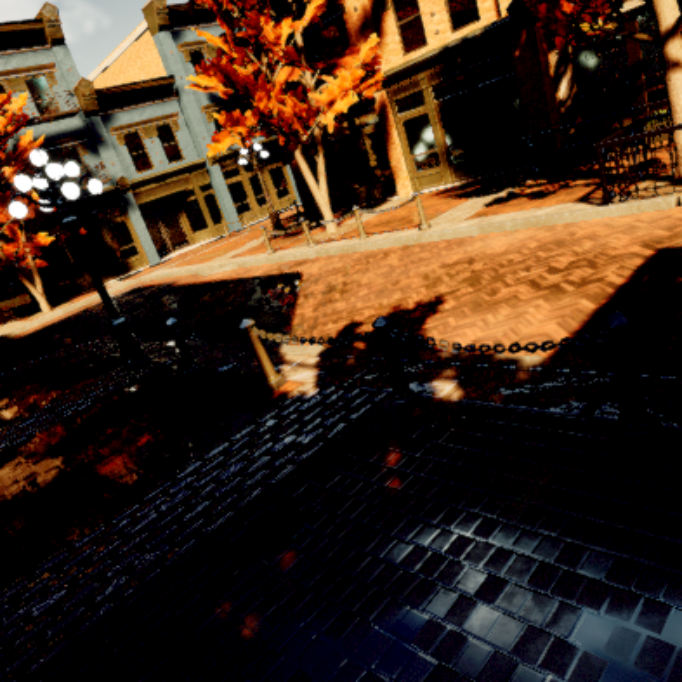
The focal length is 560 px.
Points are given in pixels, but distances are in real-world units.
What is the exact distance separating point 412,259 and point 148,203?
20939mm

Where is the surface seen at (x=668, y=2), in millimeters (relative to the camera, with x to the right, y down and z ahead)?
(4824, -4979, 8495)

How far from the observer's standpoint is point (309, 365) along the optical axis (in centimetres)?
686

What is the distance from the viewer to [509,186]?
14685 millimetres

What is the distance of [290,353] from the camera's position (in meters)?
7.53

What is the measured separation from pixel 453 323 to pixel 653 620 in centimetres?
480

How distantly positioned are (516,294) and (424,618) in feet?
17.3

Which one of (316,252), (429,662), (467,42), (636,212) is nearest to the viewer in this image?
(429,662)

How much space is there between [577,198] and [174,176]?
71.6ft

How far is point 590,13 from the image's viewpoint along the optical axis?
9.26 meters

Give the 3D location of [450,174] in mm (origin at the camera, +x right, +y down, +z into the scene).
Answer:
(3548, -5412, 18354)

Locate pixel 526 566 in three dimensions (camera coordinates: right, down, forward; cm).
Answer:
(99, 121, 298)

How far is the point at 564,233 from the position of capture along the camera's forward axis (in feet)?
30.7

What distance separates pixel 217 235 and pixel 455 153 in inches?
607

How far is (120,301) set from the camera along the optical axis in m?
19.4

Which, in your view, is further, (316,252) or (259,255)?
(259,255)

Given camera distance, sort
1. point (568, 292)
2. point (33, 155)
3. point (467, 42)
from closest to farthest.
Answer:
1. point (568, 292)
2. point (33, 155)
3. point (467, 42)

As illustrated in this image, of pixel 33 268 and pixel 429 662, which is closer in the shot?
pixel 429 662

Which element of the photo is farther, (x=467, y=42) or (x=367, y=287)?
(x=467, y=42)

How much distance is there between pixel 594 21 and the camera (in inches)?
370

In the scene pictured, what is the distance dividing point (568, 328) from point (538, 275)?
210 centimetres

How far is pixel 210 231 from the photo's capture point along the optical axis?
1155 inches

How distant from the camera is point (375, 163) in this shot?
66.6ft
